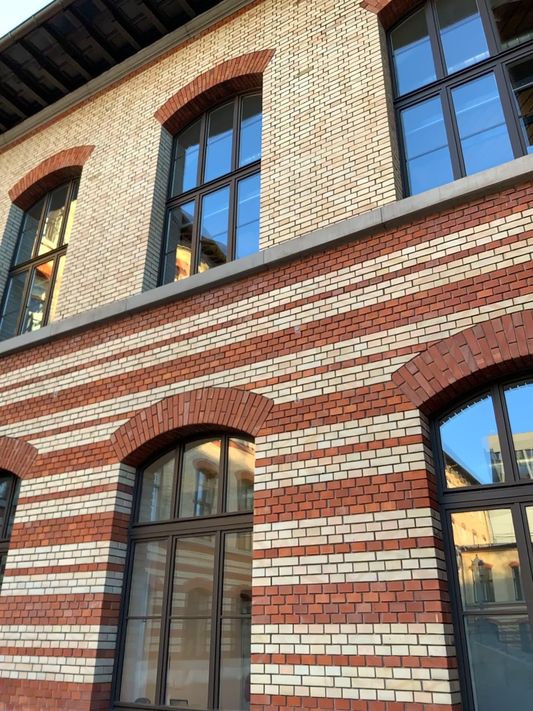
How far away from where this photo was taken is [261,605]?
4.89 metres

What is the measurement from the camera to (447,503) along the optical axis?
4598 millimetres

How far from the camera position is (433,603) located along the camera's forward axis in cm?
416

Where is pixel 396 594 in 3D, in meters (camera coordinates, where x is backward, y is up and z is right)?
(-4.28, -1.77, 0.95)

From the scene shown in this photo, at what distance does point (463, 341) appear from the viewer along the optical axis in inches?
190

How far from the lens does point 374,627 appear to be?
14.0ft

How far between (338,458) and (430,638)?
58.1 inches

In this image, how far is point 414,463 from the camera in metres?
4.62

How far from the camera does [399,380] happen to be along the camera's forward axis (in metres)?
4.92

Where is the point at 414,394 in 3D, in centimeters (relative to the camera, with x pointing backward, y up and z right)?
(-484, -38, 121)

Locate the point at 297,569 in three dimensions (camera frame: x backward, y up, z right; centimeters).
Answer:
(-479, -178, 26)

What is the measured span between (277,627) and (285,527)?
763 mm

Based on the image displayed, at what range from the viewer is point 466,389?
4785 mm

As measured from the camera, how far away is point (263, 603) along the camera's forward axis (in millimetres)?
4879
